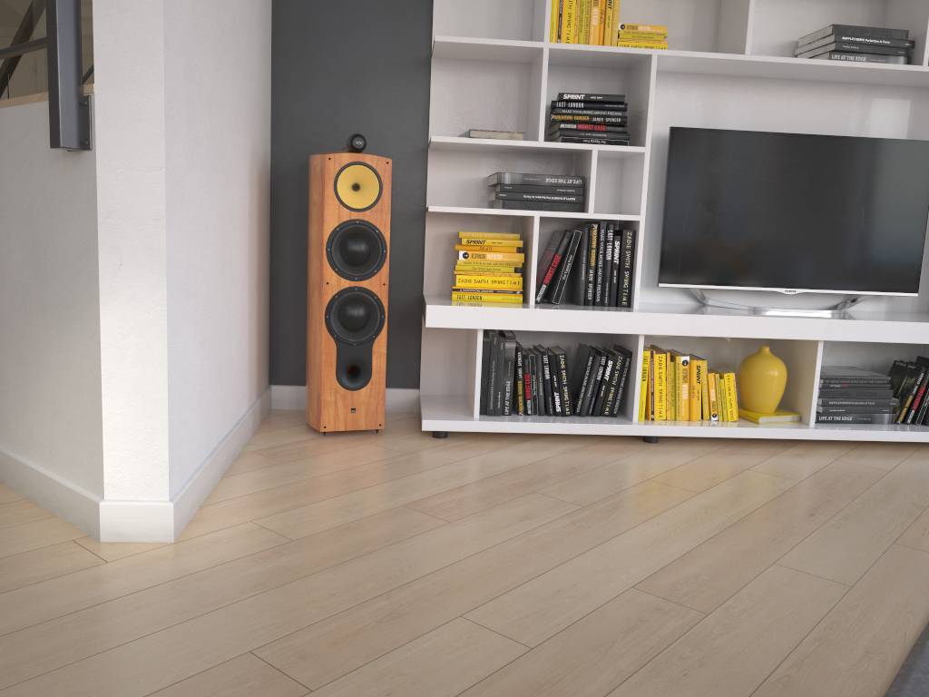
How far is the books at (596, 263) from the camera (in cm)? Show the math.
Edge pixels: (597, 222), (594, 305)
Actual size ≈ 32.9 cm
Size in the image = √((597 - 594)² + (305 - 222)²) = 83 px
Focal length ≈ 800 px
Depth = focal length · actual size / size in the image = 800 · 32.9 / 83 = 317.1 cm
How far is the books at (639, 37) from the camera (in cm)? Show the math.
Edge pixels: (618, 35), (665, 38)
Actual size ≈ 17.7 cm
Size in the image = √((665 - 618)² + (38 - 35)²) = 47 px
Depth = focal length · actual size / size in the image = 800 · 17.7 / 47 = 301.3 cm
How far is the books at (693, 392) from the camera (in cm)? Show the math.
Edge pixels: (694, 355), (693, 421)
Actual size ≈ 25.8 cm
Size in the image = √((694 - 693)² + (421 - 355)²) = 66 px
Depth = focal length · actual size / size in the image = 800 · 25.8 / 66 = 312.7 cm
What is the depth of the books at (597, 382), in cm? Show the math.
Edge pixels: (603, 348), (591, 415)
Actual size ≈ 26.6 cm
Size in the image = √((603 - 591)² + (415 - 348)²) = 68 px
Depth = focal length · actual size / size in the image = 800 · 26.6 / 68 = 312.9 cm
